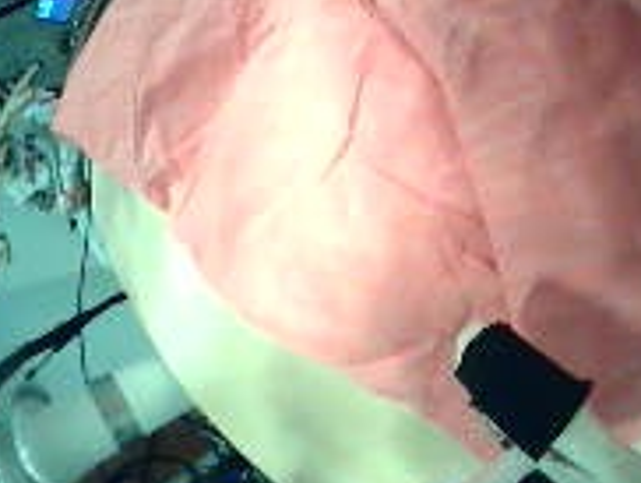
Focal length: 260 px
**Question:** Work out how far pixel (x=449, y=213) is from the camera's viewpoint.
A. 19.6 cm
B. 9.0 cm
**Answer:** B. 9.0 cm

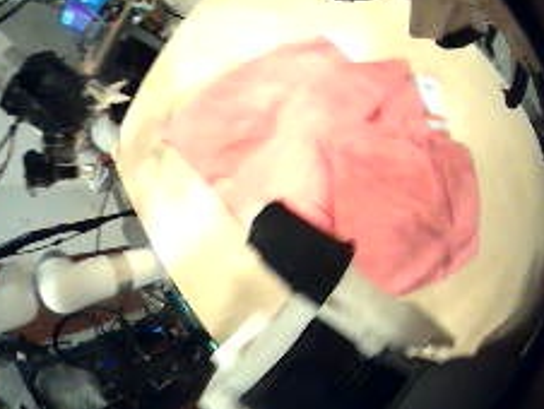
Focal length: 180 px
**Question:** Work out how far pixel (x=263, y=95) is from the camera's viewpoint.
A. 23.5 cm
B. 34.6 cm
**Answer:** A. 23.5 cm

